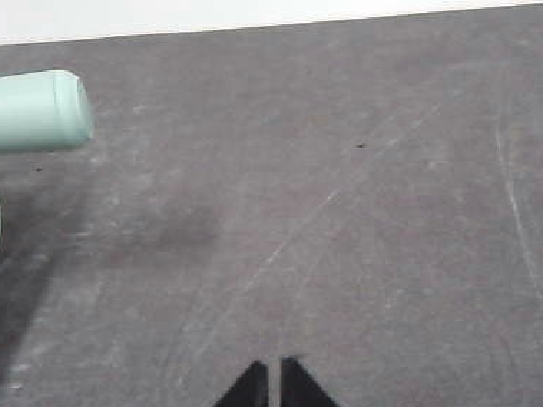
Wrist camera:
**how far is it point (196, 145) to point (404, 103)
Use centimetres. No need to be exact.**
17 centimetres

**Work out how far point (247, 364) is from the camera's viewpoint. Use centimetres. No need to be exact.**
29 centimetres

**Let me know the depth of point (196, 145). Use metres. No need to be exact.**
0.48 metres

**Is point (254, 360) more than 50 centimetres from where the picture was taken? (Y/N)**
N

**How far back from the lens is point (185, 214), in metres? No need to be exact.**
0.40 metres

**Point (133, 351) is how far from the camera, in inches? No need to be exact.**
12 inches

